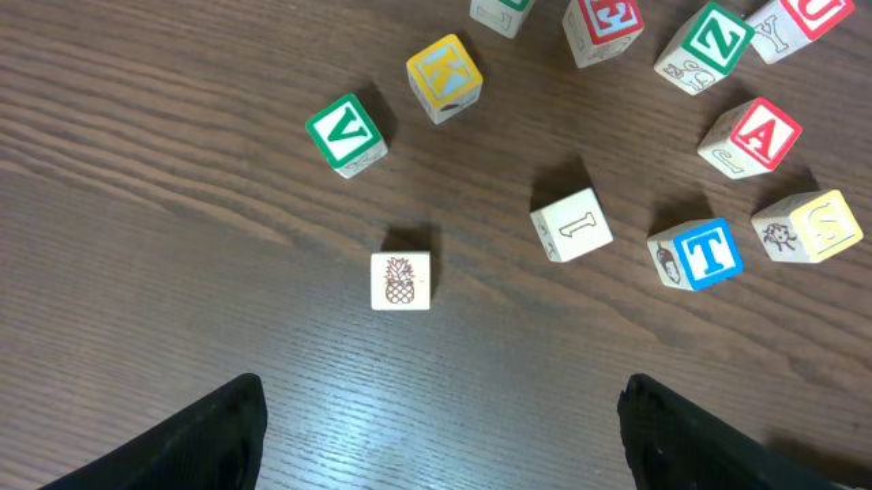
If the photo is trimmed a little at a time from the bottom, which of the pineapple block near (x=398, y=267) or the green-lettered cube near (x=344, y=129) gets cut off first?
the pineapple block
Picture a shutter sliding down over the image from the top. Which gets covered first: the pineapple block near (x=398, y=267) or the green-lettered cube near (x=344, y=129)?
the green-lettered cube
